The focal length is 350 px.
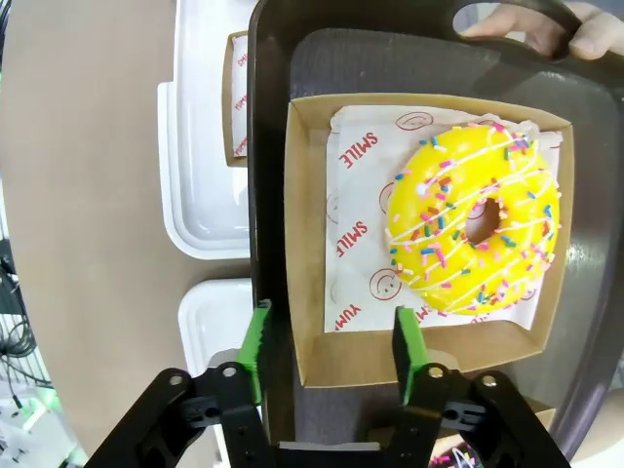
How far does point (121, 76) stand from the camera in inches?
12.40

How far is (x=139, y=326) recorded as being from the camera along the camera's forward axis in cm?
38.7

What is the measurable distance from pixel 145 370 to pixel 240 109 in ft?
1.114

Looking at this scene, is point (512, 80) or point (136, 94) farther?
point (136, 94)

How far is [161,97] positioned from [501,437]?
1.180 feet

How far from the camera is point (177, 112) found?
0.316 metres

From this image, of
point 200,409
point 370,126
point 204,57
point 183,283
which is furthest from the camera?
point 183,283

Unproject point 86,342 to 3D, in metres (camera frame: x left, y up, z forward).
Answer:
(0.298, -0.132, 0.384)

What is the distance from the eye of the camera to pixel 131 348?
1.289ft

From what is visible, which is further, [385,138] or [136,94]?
[136,94]

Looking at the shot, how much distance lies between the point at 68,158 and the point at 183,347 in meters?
0.266

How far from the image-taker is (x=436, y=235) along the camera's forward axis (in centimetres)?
15.3

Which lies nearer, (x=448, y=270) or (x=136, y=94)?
(x=448, y=270)

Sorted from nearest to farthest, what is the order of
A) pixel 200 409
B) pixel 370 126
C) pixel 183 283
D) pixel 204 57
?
pixel 200 409, pixel 370 126, pixel 204 57, pixel 183 283

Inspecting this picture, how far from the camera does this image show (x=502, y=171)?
0.473ft

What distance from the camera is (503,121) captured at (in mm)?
146

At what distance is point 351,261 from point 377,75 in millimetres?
95

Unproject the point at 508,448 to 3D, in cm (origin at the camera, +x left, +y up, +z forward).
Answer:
(-5.3, -5.5, 7.3)

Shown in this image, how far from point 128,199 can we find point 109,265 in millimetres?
84

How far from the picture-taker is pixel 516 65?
16.1 centimetres

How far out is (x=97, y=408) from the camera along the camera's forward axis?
409 mm

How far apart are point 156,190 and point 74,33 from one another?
0.743ft

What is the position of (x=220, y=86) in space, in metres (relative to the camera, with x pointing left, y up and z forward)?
(0.093, 0.158, 0.325)
